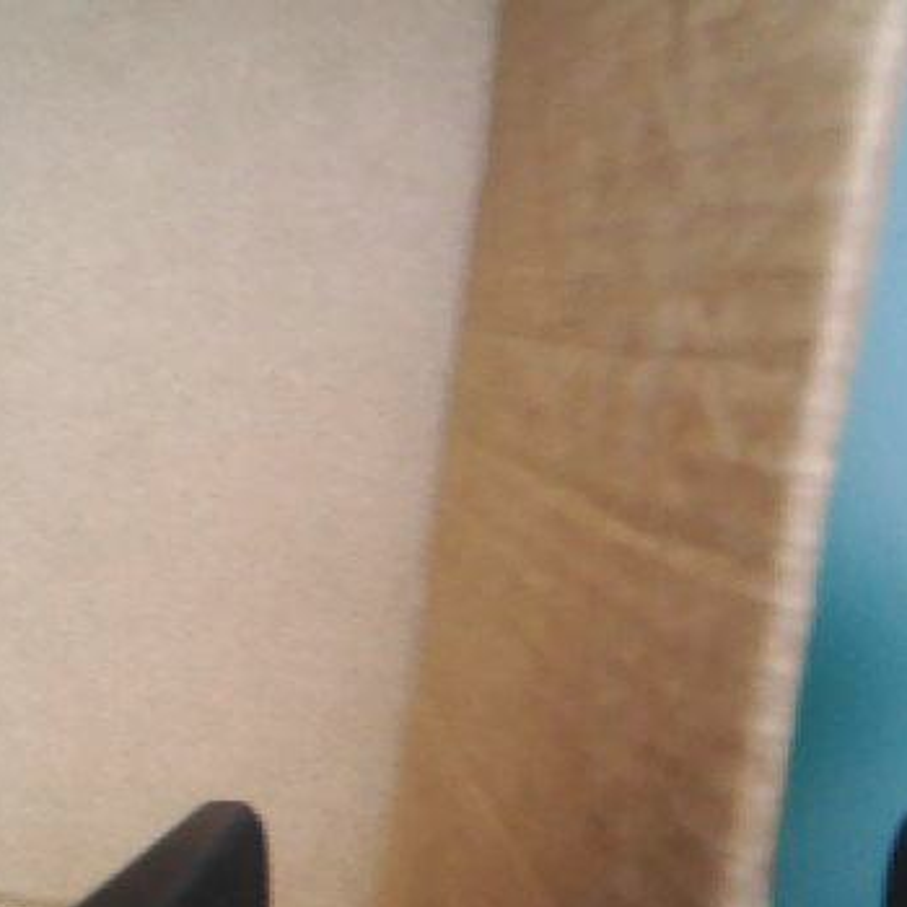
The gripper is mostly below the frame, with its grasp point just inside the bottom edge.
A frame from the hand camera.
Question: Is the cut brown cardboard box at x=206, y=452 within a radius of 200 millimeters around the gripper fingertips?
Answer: yes

